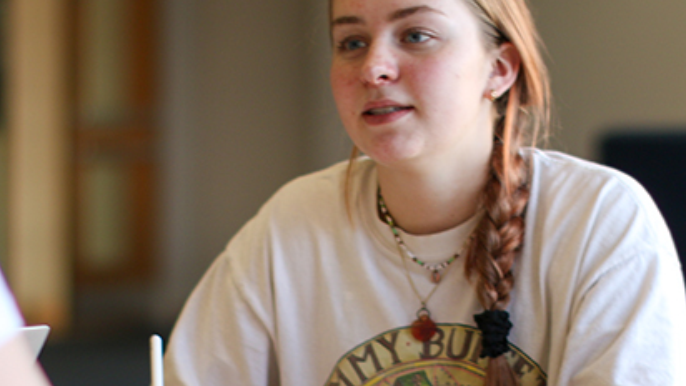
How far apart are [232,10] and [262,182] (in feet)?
3.52

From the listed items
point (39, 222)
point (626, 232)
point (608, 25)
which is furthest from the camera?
point (39, 222)

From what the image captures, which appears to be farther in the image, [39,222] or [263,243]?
[39,222]

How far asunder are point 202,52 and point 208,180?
79cm

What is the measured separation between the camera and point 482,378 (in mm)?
1637

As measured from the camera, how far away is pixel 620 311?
5.20ft

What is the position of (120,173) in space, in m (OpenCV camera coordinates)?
(-1.39, -0.12, 8.00)

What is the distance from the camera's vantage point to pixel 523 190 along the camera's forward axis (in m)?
1.73

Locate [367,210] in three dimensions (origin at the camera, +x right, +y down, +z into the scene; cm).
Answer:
(3, 3, 182)

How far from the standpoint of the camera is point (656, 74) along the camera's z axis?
547 centimetres

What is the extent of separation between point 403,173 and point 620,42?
407 cm

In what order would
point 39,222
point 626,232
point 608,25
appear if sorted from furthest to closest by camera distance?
point 39,222 → point 608,25 → point 626,232

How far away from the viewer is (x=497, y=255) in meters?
1.67

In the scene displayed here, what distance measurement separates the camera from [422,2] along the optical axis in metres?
1.73

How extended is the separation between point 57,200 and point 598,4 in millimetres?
3528

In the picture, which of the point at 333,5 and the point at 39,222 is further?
the point at 39,222

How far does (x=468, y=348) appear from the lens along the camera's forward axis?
1661mm

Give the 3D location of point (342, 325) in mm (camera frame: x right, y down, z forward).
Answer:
(-1, 182, 1740)

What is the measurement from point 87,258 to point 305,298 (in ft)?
21.0

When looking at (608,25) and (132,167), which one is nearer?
(608,25)

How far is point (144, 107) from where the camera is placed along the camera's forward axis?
26.1 ft

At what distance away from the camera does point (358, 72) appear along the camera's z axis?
1.75 meters

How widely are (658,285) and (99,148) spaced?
6.57 m
